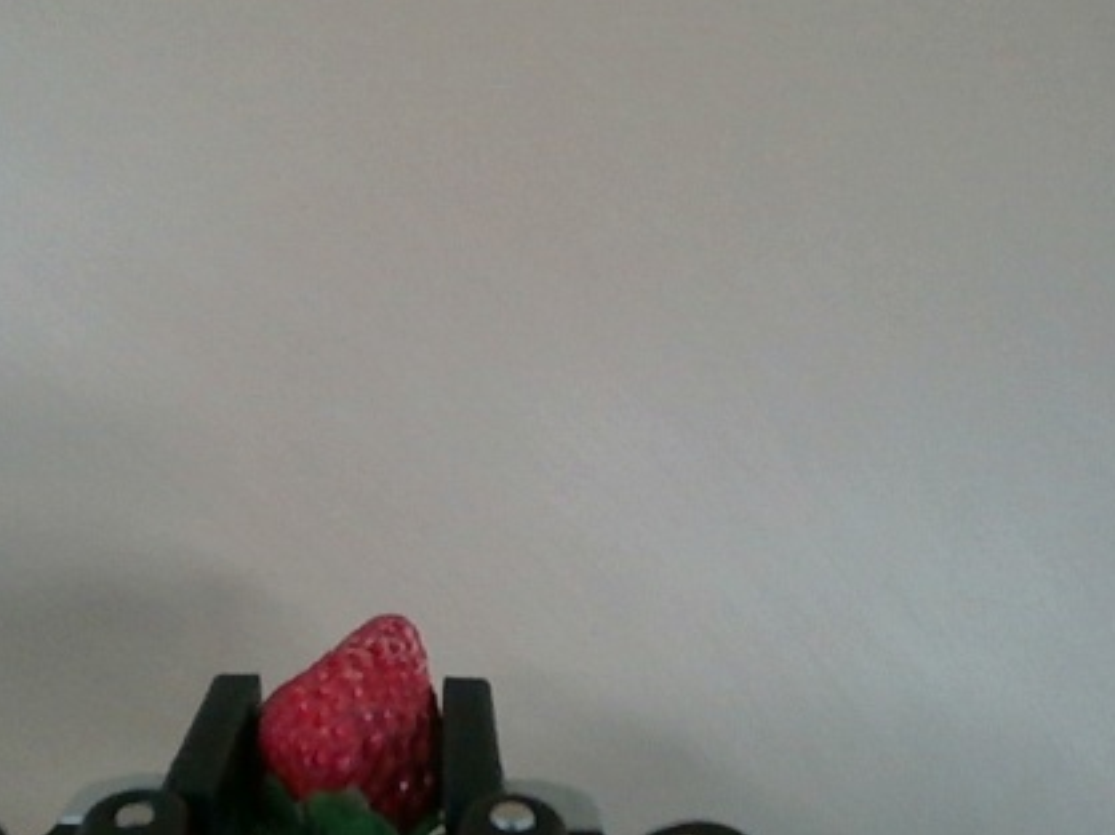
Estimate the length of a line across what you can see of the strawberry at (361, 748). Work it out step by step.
Real span ~ 2.4 cm
Edge pixels: (260, 748), (438, 748)
Apparent span = 438 - 260 = 178 px
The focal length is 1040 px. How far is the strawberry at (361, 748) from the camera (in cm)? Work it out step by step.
Depth = focal length * real span / apparent span = 1040 * 2.4 / 178 = 14.0 cm
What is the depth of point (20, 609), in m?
0.249
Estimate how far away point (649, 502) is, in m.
0.260
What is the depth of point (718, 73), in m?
0.274
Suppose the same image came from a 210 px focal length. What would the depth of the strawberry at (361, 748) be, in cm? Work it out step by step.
Depth = focal length * real span / apparent span = 210 * 2.4 / 178 = 2.8 cm
